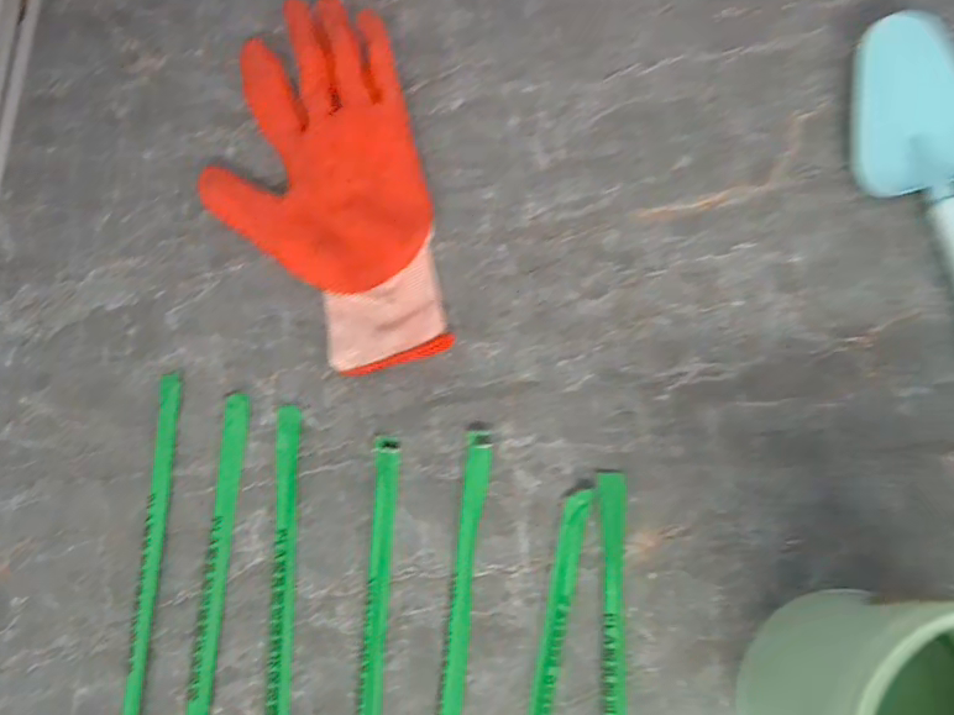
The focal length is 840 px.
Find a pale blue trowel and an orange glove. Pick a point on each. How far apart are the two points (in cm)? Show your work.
Pale blue trowel: pixel (928, 136), depth ≈ 44.7 cm
Orange glove: pixel (344, 229), depth ≈ 48.7 cm
Difference across the image ≈ 31.9 cm
Depth difference = 48.7 - 44.7 = 4.0 cm
Distance = √(difference across the image² + depth difference²) = √(31.9² + 4.0²) = 32.1 cm
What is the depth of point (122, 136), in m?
0.535
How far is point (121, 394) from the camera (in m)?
0.494
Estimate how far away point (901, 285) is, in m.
0.439
